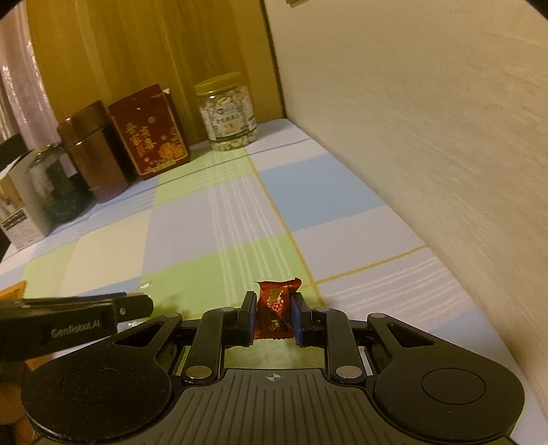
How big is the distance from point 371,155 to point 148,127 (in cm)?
37.5

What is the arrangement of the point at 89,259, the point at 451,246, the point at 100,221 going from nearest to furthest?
the point at 451,246, the point at 89,259, the point at 100,221

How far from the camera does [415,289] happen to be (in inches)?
7.38

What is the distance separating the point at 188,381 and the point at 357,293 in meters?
0.171

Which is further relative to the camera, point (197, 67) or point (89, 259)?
point (197, 67)

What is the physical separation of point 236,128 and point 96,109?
281mm

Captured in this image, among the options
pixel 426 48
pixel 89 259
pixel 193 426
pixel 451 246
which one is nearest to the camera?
pixel 193 426

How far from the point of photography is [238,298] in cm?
22.1

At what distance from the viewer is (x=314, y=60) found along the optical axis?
1.006 ft

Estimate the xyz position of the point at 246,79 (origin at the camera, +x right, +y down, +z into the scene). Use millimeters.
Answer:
(-56, -336, 470)

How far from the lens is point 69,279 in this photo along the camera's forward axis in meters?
0.290

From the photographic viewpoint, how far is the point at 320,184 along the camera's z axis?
0.322m

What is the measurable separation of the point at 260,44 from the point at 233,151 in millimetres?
251

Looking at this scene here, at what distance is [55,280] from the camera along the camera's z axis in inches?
11.65

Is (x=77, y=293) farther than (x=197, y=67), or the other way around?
(x=197, y=67)

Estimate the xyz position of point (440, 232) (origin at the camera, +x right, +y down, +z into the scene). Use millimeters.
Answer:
(152, -4, 196)

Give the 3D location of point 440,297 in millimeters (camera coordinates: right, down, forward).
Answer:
(139, 50, 174)

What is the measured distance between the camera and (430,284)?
0.609 feet

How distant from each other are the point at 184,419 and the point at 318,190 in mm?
299

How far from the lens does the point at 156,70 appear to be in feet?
1.317

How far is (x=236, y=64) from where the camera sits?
1.454ft

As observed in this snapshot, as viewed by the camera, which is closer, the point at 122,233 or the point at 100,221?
the point at 122,233
